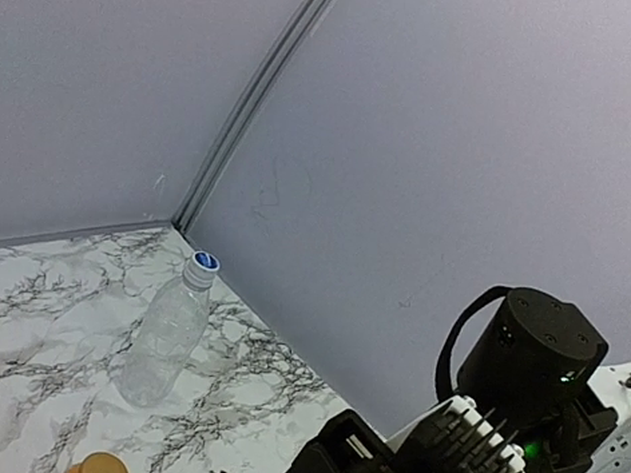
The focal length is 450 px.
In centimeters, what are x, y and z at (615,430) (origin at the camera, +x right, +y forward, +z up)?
(21.2, 25.0, -13.6)

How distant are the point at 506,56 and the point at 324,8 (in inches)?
13.13

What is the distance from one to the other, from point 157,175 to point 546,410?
0.735 metres

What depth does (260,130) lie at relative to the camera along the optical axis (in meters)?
0.830

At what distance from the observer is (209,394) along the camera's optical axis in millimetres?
567

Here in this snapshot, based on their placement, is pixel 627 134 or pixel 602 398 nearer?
pixel 602 398

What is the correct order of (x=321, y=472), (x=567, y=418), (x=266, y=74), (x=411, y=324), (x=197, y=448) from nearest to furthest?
(x=321, y=472)
(x=567, y=418)
(x=197, y=448)
(x=411, y=324)
(x=266, y=74)

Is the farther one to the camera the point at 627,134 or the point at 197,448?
the point at 627,134

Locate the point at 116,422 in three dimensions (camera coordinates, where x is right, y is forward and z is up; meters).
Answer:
(-0.229, 0.449, -0.207)

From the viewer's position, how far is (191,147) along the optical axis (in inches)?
31.56

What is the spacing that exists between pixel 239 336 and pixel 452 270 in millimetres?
353

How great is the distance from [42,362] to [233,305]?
1.197ft

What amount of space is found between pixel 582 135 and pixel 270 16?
535 mm

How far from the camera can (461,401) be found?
0.461 feet

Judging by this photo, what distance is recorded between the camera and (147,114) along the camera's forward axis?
0.663 metres

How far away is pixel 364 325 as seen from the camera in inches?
29.78

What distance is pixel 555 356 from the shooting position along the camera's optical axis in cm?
18.5

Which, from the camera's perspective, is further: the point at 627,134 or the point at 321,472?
the point at 627,134

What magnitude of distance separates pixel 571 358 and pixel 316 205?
2.046 ft

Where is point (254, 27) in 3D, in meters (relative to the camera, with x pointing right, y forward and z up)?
(-0.105, 0.702, 0.351)

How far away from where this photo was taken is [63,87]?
1.668 feet

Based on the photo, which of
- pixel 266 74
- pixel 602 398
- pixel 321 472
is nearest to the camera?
pixel 321 472

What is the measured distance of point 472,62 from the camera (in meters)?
0.637
